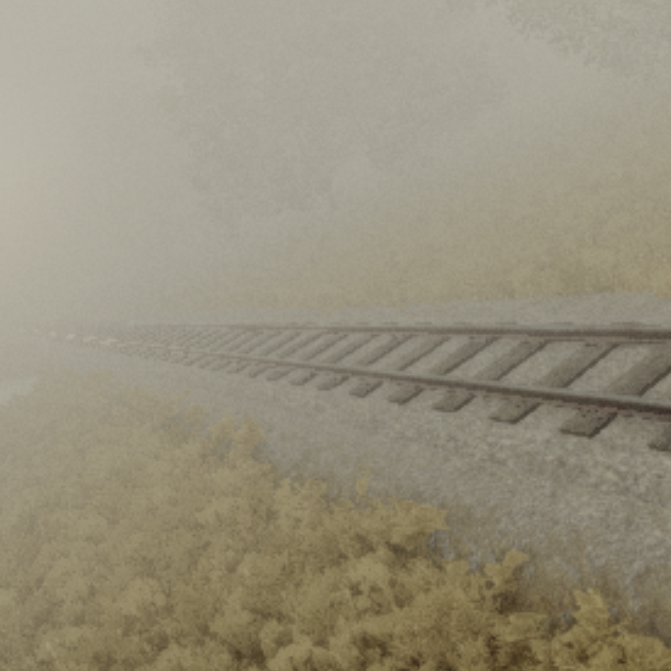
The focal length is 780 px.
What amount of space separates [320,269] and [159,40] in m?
21.4

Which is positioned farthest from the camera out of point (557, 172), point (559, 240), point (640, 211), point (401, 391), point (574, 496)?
point (557, 172)

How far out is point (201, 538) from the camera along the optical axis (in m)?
11.8

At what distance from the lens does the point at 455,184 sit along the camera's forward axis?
33047 mm

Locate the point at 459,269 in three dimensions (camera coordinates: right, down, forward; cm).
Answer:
(292, -173, 1918)

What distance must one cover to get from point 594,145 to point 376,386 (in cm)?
1664

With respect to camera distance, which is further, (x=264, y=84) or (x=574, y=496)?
(x=264, y=84)

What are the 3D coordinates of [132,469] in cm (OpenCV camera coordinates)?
(-415, 257, 1626)

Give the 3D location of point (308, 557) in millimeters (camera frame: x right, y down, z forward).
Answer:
(-393, 2607, 10367)

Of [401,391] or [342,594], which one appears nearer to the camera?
[342,594]

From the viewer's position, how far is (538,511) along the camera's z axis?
27.9 ft

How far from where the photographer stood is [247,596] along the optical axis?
375 inches

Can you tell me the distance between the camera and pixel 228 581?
1049 centimetres

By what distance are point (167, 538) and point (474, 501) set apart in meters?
4.84

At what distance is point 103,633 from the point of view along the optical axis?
34.9 feet

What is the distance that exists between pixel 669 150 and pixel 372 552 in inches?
645

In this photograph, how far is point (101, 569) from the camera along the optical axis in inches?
477

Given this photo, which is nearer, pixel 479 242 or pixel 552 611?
pixel 552 611

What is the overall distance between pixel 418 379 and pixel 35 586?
693 cm

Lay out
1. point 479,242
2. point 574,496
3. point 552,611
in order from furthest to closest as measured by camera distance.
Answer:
1. point 479,242
2. point 574,496
3. point 552,611

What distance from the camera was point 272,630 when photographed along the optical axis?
30.0 ft

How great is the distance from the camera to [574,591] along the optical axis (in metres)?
7.13
